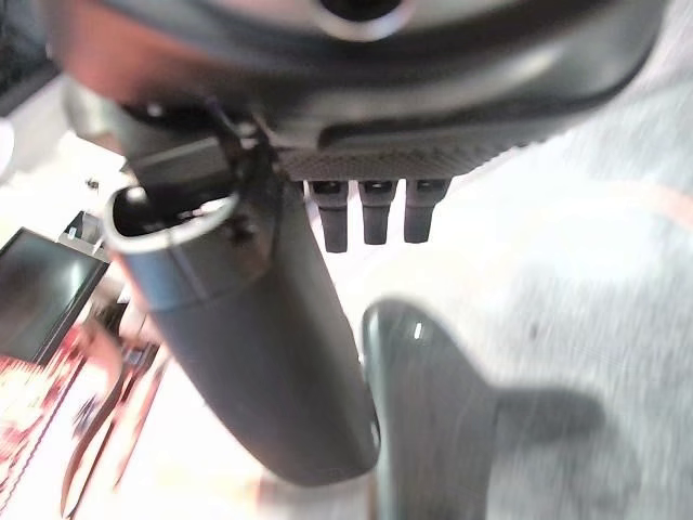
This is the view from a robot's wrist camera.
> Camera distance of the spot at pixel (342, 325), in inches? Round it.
The camera is 3 inches from the spot at pixel (342, 325).
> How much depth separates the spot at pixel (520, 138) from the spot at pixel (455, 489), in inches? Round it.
Approximately 4 inches.
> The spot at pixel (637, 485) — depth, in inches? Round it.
It's roughly 4 inches from the lens.
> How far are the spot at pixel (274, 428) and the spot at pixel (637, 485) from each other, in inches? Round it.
Around 5 inches, point to point.
